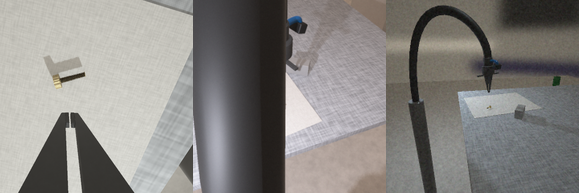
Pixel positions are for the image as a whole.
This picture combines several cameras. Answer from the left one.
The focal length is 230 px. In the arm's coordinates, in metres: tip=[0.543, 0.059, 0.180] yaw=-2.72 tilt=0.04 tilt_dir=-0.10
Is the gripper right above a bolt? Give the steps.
Bolt: at (65, 79)
Spot straight below the gripper: (69, 79)
Offset right in the image ≈ -0.003 m
Offset up in the image ≈ 0.000 m
Image right, in the arm's axes = (cos(yaw), sin(yaw)) = (cos(-2.72), sin(-2.72)) = (-0.912, -0.409)
Image up, in the arm's axes = (-sin(yaw), cos(yaw)) = (0.409, -0.912)
Move = offset right × image right + offset up × image up = -0.003 × (-0.912, -0.409) + 0.000 × (0.409, -0.912) = (0.003, 0.001) m
Target = tip + move = (0.543, 0.059) + (0.003, 0.001) = (0.546, 0.060) m
Length of the move = √(0.003² + 0.001²) = 0.003 m
Lined up (within 0.02 m)? 0.003 < 0.02, so yes
